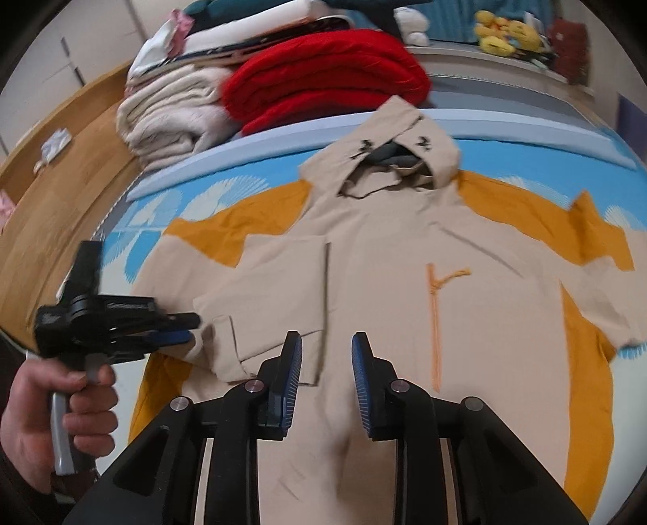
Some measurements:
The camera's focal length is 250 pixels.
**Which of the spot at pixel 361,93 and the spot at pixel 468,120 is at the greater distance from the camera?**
I'd go with the spot at pixel 361,93.

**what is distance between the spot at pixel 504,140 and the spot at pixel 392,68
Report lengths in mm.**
They're about 305mm apart.

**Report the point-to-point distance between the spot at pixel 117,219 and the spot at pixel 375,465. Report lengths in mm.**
Straight line: 1041mm.

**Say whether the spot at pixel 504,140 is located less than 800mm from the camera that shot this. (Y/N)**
Y

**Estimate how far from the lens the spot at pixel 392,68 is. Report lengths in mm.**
Roughly 422mm from the viewpoint.

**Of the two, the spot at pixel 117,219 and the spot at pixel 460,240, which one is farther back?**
My answer is the spot at pixel 117,219.

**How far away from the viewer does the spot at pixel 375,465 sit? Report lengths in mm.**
Its depth is about 164mm.

